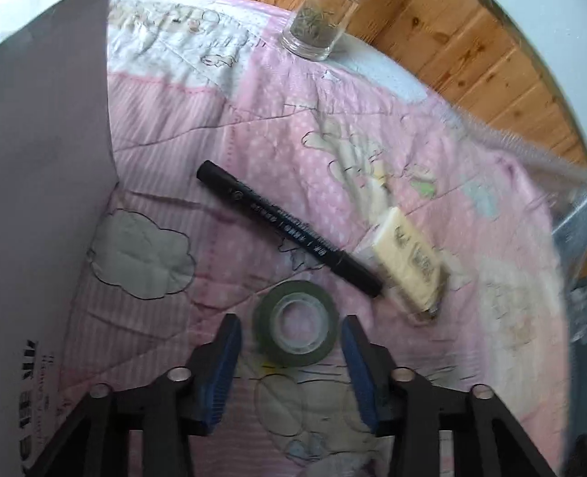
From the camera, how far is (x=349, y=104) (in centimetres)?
27.7

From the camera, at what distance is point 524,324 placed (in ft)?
0.89

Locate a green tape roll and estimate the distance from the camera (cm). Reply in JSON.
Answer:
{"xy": [296, 325], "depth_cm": 15.1}

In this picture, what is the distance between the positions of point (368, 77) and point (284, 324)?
0.35 m

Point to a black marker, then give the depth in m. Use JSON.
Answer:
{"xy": [286, 228], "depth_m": 0.164}

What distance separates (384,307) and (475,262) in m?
0.16

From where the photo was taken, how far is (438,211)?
0.855ft

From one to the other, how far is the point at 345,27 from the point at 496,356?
41.4 cm

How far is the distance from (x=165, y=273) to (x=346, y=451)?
5.79 inches

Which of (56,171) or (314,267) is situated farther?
(314,267)

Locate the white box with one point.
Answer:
(19,169)

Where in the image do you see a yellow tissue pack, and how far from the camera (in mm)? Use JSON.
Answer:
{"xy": [411, 255], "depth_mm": 177}

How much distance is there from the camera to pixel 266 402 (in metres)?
0.13

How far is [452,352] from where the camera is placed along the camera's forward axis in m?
0.19

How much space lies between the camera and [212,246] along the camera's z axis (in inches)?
5.94

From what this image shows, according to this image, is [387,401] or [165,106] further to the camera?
[165,106]

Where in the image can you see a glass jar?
[323,10]

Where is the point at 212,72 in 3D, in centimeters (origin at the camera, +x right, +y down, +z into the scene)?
(-7.3, -15.3, 21.4)

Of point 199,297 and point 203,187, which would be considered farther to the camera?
point 203,187

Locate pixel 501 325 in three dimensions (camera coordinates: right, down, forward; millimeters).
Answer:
(237, 96, 241)

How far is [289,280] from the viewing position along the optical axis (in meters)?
0.16

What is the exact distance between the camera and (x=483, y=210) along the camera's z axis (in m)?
0.32
